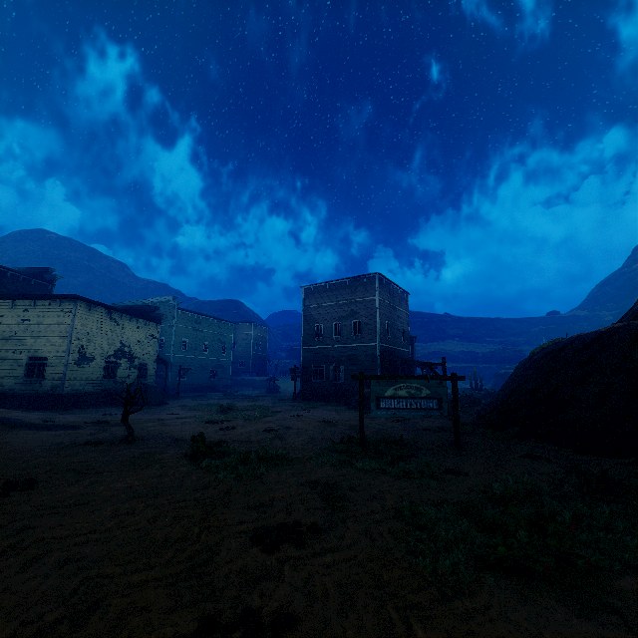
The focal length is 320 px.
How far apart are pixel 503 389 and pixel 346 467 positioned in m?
10.5

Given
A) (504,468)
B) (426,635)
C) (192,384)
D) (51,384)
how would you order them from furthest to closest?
(192,384), (51,384), (504,468), (426,635)

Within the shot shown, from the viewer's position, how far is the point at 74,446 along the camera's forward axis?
9438 mm

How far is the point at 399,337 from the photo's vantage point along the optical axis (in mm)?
30781

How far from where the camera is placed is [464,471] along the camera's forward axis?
23.9 ft

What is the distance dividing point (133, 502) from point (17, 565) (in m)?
1.83

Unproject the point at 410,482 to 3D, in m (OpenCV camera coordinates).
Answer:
(1.85, 3.33, 6.48)

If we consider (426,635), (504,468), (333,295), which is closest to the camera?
(426,635)

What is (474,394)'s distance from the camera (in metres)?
25.6

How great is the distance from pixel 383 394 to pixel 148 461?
671cm

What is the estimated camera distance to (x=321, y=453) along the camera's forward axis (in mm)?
8906

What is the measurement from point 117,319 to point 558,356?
27.9 metres

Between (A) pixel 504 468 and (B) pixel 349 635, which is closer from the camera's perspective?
(B) pixel 349 635

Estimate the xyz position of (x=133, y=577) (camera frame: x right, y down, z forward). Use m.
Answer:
(-1.91, 2.66, 3.28)

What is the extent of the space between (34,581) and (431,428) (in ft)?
41.4

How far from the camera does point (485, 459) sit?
8.34 meters

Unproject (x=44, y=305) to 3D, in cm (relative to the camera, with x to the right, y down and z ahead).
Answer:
(-1824, -89, 2119)

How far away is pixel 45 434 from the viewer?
1067 cm

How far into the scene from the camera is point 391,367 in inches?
1117

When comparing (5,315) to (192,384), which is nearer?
(5,315)

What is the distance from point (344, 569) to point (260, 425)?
11285 mm

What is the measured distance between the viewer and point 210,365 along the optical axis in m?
48.0

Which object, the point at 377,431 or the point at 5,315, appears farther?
the point at 5,315
